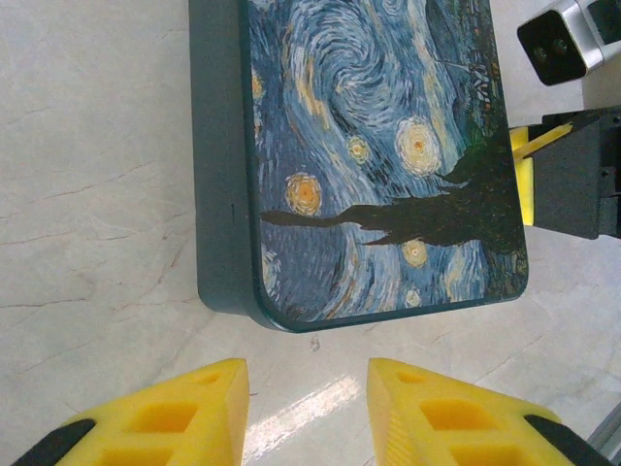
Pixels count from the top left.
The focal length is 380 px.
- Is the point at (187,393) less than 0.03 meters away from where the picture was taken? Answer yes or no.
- no
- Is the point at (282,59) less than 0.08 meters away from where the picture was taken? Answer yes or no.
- no
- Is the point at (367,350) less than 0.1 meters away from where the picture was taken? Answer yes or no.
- no
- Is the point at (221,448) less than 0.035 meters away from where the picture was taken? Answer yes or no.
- no
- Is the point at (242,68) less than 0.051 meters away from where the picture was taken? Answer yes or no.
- no
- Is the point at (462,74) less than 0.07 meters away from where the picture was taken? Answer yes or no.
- no
